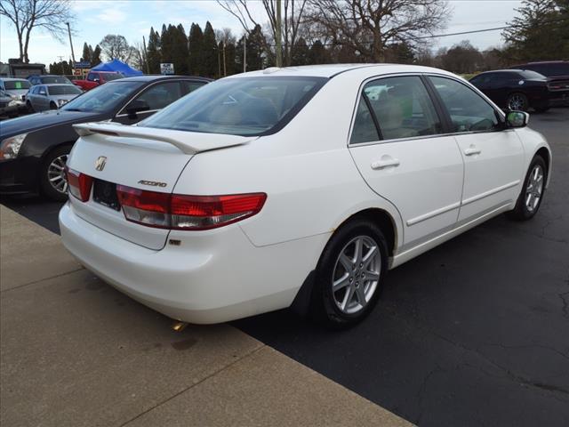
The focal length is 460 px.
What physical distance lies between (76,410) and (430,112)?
9.54ft

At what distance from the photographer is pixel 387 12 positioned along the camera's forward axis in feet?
115

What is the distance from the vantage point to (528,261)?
385cm

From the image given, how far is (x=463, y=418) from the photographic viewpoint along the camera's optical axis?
2.08 meters

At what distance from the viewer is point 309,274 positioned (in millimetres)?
2500

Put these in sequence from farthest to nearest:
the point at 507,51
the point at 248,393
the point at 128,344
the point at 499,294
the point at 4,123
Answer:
the point at 507,51 → the point at 4,123 → the point at 499,294 → the point at 128,344 → the point at 248,393

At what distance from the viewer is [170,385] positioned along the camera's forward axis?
7.66 ft

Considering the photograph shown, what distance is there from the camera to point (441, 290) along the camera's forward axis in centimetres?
335

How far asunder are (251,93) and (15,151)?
3.90 metres

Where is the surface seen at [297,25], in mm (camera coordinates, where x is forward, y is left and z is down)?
(19406, -542, -7900)

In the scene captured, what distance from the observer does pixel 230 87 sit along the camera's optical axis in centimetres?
330

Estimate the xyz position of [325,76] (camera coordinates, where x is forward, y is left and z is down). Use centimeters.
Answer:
(290, -26, -86)

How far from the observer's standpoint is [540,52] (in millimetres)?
33281

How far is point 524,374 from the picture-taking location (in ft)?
7.82

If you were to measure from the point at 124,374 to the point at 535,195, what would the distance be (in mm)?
4431

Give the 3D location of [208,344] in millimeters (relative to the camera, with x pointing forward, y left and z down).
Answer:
(2682, 441, 761)

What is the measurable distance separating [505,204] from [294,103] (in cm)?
261

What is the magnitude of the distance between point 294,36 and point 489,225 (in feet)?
54.1

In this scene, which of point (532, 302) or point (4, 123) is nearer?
point (532, 302)

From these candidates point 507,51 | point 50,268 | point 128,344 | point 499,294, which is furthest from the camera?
point 507,51

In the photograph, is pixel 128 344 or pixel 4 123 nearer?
pixel 128 344

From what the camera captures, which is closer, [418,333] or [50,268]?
[418,333]

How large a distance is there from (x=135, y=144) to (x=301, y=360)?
1486 millimetres
